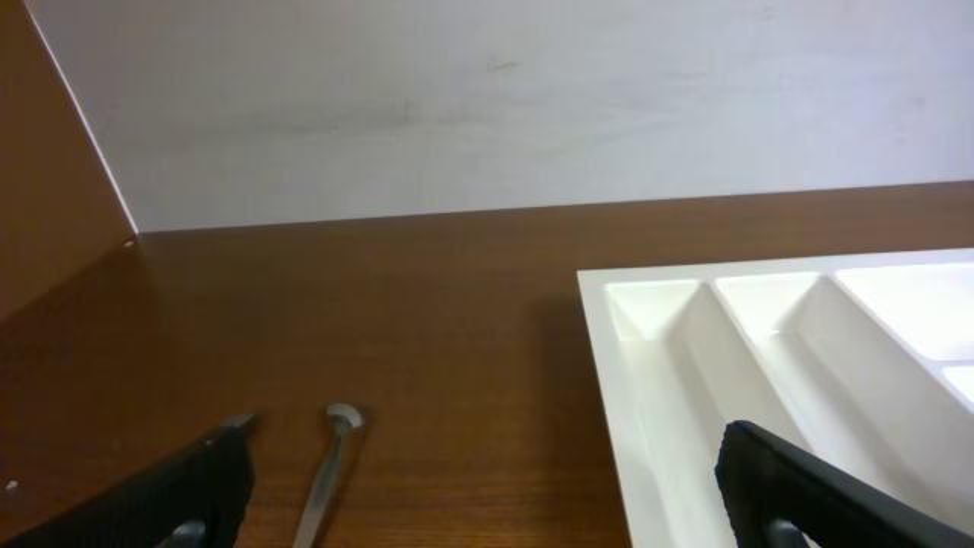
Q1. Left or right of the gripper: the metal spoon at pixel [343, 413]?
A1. left

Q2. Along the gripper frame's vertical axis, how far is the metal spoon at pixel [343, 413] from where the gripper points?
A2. 162 millimetres down

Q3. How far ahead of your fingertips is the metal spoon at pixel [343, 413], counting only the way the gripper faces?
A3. about 191 millimetres

